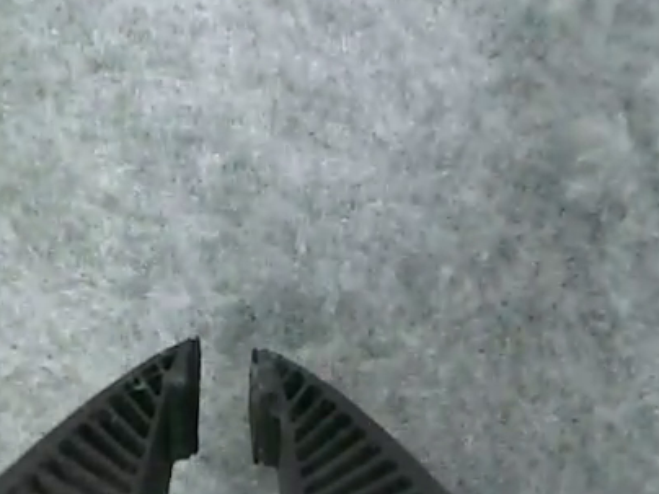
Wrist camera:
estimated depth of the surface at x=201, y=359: 13.4 centimeters
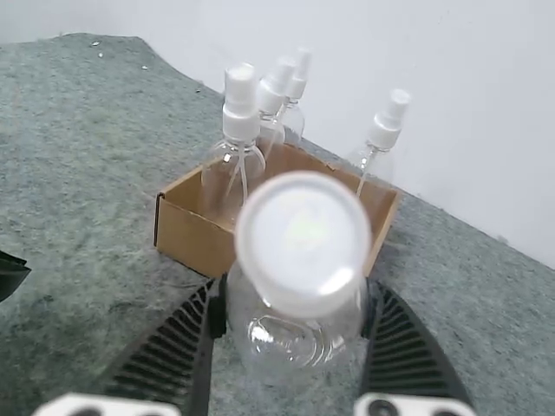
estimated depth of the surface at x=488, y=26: 36.7 centimeters
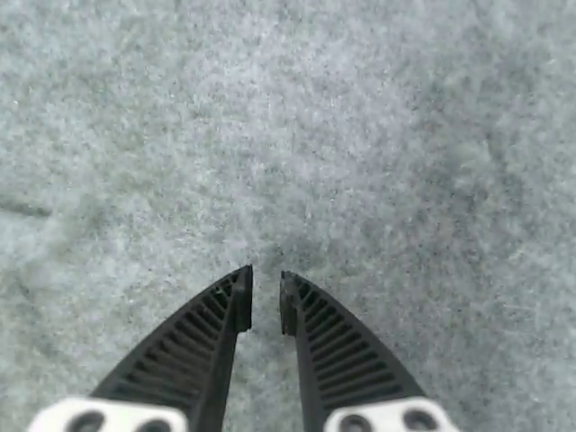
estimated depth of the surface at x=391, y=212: 14.1 centimeters
